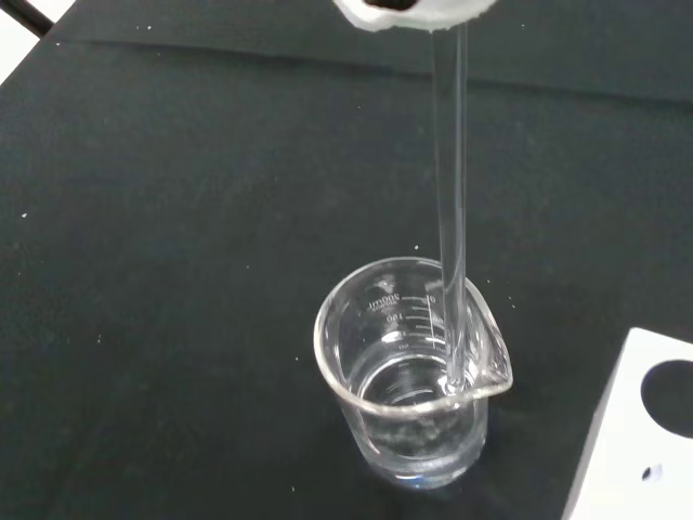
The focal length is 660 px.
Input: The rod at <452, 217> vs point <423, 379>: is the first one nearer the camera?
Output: no
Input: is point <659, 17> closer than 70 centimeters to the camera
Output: yes
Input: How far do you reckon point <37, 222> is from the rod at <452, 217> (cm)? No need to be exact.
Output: around 27 centimeters
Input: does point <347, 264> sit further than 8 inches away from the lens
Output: yes
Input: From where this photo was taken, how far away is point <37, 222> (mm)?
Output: around 447 millimeters
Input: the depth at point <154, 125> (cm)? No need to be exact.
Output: around 49 centimeters
